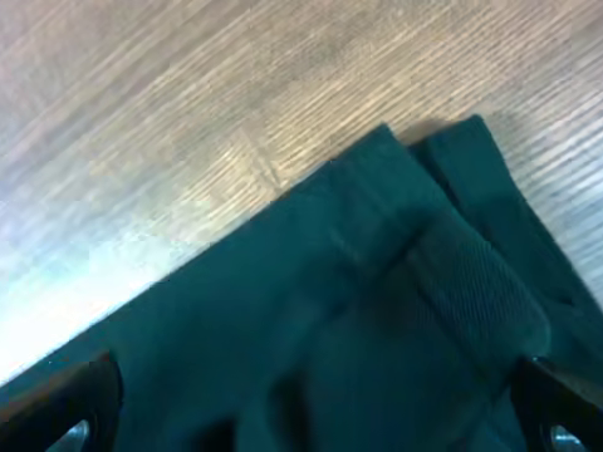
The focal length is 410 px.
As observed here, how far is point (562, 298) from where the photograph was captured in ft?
0.419

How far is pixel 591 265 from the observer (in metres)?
0.128

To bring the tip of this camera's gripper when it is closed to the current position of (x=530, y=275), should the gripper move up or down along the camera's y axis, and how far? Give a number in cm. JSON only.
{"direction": "up", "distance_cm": 1.8}

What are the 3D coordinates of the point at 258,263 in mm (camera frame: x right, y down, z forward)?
(-16, 14, 159)

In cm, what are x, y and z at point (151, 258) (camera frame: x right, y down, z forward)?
(-6.3, 1.4, 17.7)

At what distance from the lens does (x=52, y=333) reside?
0.614 ft

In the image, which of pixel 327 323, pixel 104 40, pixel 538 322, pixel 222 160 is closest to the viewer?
pixel 538 322

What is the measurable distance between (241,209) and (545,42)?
0.129 m

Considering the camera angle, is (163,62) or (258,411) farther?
(163,62)

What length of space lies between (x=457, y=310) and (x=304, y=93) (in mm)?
101

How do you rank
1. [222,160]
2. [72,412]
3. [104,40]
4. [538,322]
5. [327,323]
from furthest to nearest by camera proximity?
[104,40]
[222,160]
[327,323]
[538,322]
[72,412]

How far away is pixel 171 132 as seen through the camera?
0.180 m

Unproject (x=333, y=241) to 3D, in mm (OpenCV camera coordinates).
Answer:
(12, 6, 150)

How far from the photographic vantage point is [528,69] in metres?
0.140

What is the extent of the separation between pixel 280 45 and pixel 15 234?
0.152 m

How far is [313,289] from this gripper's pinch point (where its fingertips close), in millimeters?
58

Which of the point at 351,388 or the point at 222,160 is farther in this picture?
the point at 222,160

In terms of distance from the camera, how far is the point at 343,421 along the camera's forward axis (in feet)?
0.470

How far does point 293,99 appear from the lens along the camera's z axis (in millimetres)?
165

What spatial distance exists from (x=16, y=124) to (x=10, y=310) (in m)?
0.090

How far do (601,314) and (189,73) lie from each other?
7.21 inches

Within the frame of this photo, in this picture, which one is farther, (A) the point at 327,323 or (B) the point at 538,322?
(A) the point at 327,323

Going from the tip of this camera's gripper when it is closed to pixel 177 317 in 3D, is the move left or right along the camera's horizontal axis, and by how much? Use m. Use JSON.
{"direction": "left", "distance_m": 0.055}

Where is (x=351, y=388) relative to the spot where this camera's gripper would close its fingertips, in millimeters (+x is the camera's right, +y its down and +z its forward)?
(12, 23, 48)

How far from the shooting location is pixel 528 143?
0.452ft

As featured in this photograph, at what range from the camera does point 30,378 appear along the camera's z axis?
18.8 centimetres

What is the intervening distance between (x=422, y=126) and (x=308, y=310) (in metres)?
0.081
